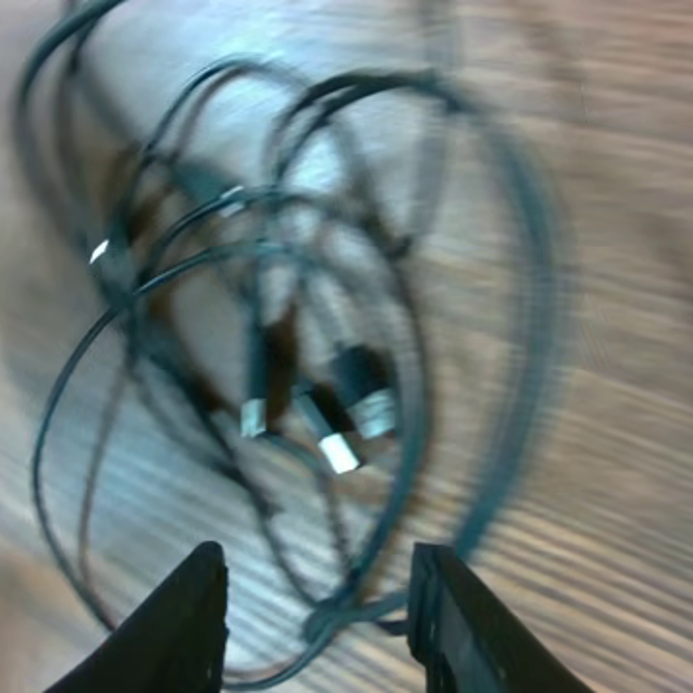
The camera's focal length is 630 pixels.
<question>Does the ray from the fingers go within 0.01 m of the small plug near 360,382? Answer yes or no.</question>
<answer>No</answer>
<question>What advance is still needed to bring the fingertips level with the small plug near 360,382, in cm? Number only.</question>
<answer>10.5</answer>
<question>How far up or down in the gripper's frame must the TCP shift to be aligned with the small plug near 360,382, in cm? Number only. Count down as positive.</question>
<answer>2.3</answer>
